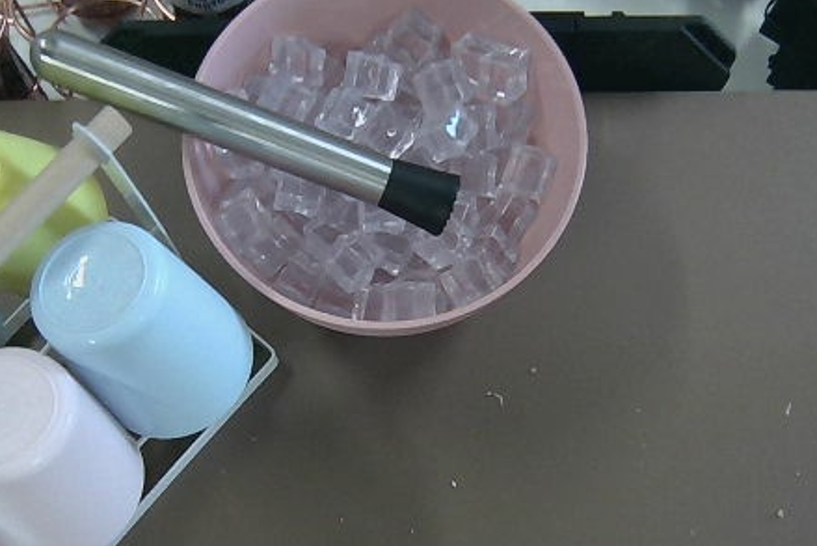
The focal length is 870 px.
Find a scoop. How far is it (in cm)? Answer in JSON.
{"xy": [417, 192], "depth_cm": 42.3}
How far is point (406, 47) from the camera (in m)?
0.471
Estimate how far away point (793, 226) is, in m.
0.519
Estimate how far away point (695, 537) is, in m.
0.474
